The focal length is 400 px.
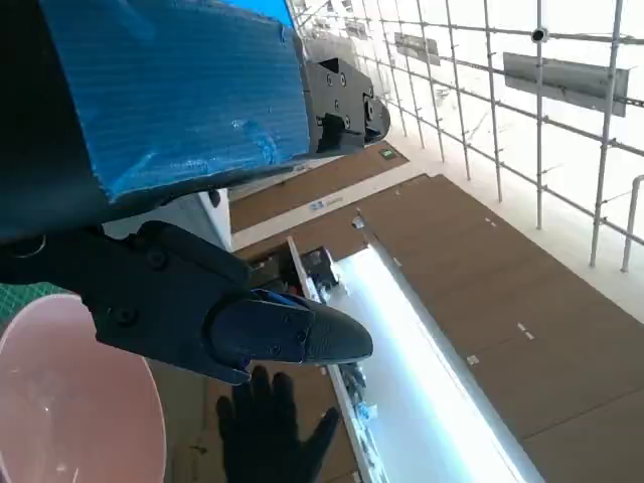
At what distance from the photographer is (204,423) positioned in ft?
7.18

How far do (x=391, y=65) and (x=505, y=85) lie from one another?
5.558 ft

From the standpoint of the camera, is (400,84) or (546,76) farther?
(400,84)

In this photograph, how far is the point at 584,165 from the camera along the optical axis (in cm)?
250.2

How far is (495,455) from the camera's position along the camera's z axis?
1787 mm

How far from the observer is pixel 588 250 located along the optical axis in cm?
254.8

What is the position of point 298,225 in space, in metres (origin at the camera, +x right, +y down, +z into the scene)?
(-0.211, -0.171, 3.753)

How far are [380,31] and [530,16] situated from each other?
200.5 cm

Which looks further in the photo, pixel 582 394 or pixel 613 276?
pixel 613 276

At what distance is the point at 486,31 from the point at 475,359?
2.31 meters

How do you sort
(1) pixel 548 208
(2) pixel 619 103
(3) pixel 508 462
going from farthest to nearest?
(1) pixel 548 208, (2) pixel 619 103, (3) pixel 508 462

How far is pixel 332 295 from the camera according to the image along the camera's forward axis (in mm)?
2988

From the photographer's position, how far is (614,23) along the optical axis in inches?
80.25

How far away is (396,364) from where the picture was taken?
7.737 ft

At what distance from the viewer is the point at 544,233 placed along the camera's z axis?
276.8 centimetres

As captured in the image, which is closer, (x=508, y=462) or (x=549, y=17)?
(x=508, y=462)

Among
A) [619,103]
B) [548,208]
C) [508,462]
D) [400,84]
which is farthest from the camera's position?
[400,84]

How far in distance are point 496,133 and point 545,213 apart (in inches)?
28.22

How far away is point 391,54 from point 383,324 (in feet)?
9.93

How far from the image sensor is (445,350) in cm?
216.1

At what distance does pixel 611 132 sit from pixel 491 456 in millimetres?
1902

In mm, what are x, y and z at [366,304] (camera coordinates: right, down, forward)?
(328, 430, 2813)

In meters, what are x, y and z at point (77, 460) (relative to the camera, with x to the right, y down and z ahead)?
(-0.185, 0.165, 0.298)
